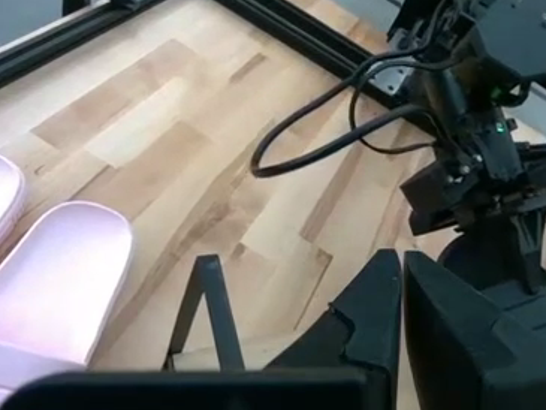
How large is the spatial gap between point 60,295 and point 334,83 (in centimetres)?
44.8

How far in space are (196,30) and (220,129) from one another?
17.4cm

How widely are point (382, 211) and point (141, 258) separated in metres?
0.270

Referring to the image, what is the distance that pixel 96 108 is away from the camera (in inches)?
20.97

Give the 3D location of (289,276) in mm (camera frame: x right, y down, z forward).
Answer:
(18, 69, 481)

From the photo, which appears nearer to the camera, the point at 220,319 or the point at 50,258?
the point at 220,319

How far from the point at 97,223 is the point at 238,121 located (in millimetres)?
219

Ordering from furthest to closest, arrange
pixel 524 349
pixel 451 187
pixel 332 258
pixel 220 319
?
pixel 332 258 → pixel 451 187 → pixel 220 319 → pixel 524 349

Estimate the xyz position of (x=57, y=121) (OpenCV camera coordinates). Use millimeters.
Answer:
(-206, -82, 510)

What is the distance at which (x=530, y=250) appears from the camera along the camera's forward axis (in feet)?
1.233

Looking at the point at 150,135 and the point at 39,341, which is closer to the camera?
the point at 39,341

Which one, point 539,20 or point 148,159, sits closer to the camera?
point 539,20

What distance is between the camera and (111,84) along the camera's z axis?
55.8 cm

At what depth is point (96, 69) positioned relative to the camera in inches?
22.21

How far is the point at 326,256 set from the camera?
507 millimetres

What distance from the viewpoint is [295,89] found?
64.8cm

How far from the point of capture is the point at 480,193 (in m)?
0.372

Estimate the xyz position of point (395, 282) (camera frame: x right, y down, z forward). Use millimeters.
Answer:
(22, 14, 84)

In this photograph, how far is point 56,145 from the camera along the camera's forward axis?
49.3 centimetres

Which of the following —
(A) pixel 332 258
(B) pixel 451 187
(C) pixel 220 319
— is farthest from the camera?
(A) pixel 332 258

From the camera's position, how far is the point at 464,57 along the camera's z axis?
1.129ft

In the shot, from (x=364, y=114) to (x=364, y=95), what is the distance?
0.041m

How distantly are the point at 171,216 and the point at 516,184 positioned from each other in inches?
12.37
